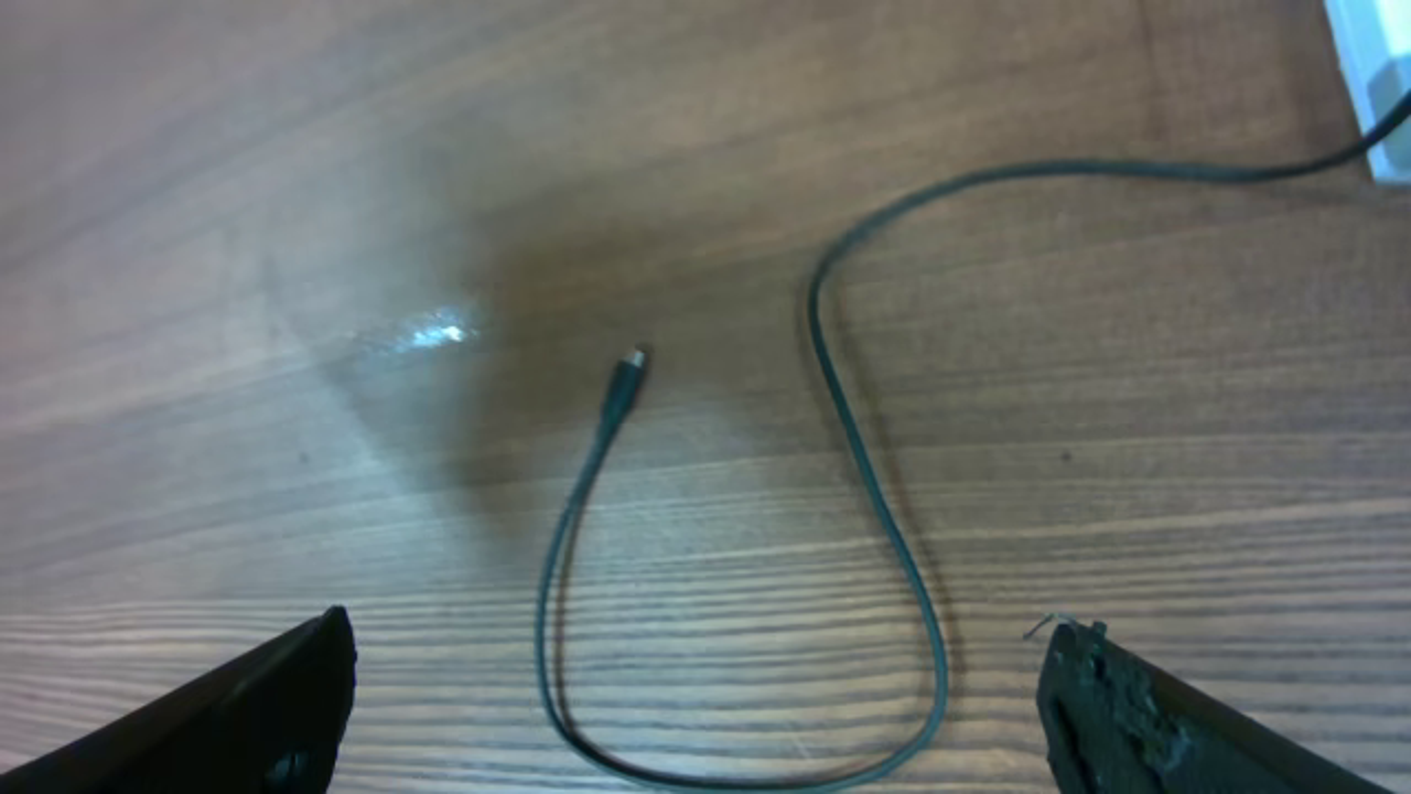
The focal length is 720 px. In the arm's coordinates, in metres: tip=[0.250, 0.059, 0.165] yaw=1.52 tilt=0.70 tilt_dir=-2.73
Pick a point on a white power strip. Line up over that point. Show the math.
White power strip: pixel (1359, 47)
Spot straight below the gripper: (874, 579)
Offset right in the image ≈ 0.157 m
Offset up in the image ≈ 0.165 m
Image right, in the arm's axes = (cos(yaw), sin(yaw)) = (cos(1.52), sin(1.52)) = (0.051, 0.999)
Image up, in the arm's axes = (-sin(yaw), cos(yaw)) = (-0.999, 0.051)
Move = offset right × image right + offset up × image up = 0.157 × (0.051, 0.999) + 0.165 × (-0.999, 0.051) = (-0.157, 0.165) m
Goal = tip + move = (0.250, 0.059) + (-0.157, 0.165) = (0.093, 0.224) m
Distance to move = √((-0.157)² + 0.165²) = 0.228 m
Already lined up (within 0.02 m)? 0.228 ≥ 0.02, so no
